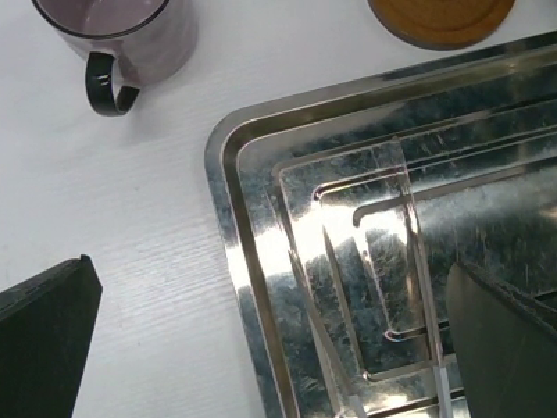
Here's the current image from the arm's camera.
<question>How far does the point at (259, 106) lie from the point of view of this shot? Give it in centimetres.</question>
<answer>41 cm, roughly.</answer>
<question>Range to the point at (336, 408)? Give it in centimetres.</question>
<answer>I'd say 38 cm.</answer>
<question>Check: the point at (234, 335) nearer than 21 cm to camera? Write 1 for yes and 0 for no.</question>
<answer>0</answer>
